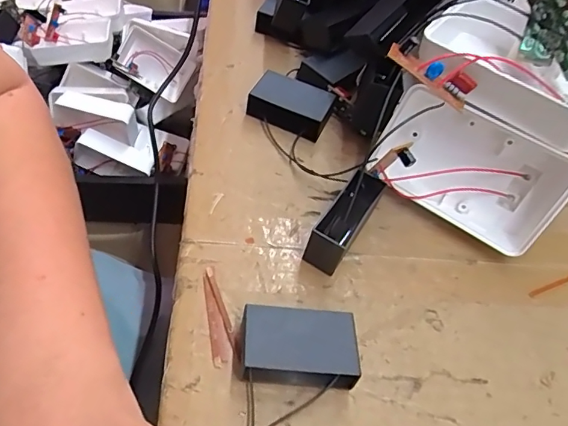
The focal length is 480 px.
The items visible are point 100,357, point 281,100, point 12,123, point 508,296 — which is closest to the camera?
point 100,357

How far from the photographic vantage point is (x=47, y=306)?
0.585 ft

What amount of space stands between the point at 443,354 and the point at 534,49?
6.20 inches

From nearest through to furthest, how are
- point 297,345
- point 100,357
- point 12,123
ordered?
1. point 100,357
2. point 297,345
3. point 12,123

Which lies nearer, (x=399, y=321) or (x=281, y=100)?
(x=399, y=321)

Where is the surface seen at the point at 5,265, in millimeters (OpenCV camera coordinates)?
(-114, 21, 184)

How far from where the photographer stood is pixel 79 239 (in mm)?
221

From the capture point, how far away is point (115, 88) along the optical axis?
0.550m

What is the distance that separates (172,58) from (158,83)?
0.035m

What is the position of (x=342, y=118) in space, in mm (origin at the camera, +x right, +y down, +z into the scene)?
(36, -61, 313)

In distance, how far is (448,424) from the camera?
218 millimetres

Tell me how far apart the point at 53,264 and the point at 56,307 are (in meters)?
0.021

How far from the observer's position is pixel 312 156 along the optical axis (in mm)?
291

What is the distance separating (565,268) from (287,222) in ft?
0.480

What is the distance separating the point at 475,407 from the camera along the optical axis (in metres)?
0.224

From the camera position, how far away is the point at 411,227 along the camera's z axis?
275 millimetres

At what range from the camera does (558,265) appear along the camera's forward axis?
27.4 centimetres

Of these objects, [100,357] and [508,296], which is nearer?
[100,357]

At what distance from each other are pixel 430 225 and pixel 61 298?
0.192 metres

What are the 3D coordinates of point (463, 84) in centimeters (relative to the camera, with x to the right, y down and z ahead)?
(8.4, -6.2, 24.2)

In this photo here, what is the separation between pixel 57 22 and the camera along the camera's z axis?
526 millimetres

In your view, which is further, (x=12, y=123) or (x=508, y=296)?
(x=508, y=296)
